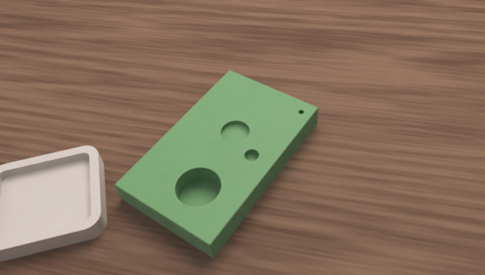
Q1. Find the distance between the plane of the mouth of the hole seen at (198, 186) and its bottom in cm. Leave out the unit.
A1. 1.8

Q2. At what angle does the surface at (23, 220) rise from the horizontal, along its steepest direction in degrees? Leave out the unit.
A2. 0

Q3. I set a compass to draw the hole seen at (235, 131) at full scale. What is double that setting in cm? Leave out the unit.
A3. 2.4

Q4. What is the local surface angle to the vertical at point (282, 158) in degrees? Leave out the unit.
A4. 0

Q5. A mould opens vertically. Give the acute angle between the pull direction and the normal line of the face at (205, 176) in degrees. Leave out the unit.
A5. 90

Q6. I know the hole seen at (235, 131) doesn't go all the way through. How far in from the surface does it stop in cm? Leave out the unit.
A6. 0.5

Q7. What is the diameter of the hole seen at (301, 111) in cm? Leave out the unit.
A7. 0.5

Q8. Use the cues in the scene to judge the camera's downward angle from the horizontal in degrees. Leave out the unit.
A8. 50

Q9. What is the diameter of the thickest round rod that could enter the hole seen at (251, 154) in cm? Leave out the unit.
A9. 1.2

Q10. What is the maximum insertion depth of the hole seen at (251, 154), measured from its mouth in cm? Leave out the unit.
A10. 0.6

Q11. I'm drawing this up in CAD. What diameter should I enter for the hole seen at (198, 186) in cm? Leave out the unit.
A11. 3.5

